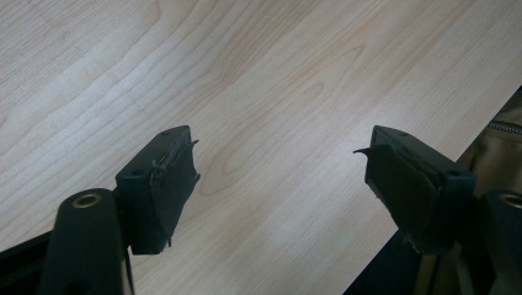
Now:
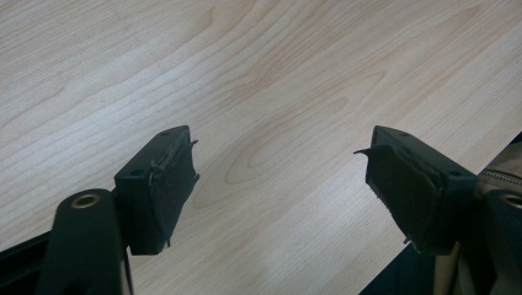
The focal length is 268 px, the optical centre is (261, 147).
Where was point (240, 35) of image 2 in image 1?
[195, 25]
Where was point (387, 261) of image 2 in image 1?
[377, 248]
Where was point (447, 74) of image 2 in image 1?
[434, 37]
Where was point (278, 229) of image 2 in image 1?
[263, 233]
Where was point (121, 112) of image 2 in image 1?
[76, 135]
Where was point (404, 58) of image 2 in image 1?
[384, 25]
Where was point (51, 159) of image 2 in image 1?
[10, 198]
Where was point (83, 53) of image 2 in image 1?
[19, 74]
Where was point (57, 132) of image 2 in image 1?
[10, 168]
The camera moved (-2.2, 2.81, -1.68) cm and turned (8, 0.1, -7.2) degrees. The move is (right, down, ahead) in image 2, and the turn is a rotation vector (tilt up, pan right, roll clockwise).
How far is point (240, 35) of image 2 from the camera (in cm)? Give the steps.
In image 1: (195, 25)
Lens distortion: small
Corrected for the turn = (195, 25) rotated by (-8, -0.1, 7.2) degrees = (211, 61)
Parallax in x = 211 - 240 = -29 px
Pixels from centre = 211 - 261 = -50 px
Depth = (focal length * move right - pixels from centre * move ahead) / parallax = (268 * (-2.2) - (-50) * (-1.68)) / (-29) = (-589.6 - 84) / (-29) = -673.6 / (-29) = 23.2 cm
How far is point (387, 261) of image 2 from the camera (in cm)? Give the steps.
In image 1: (377, 248)
Lens distortion: small
Corrected for the turn = (377, 248) rotated by (-8, -0.1, 7.2) degrees = (368, 308)
Parallax in y = 308 - 261 = 47 px
Pixels from centre = 308 - 147 = 161 px
Depth = (focal length * move down - pixels from centre * move ahead) / parallax = (268 * 2.81 - 161 * (-1.68)) / 47 = (753.08 - (-270.48)) / 47 = 1023.56 / 47 = 21.8 cm
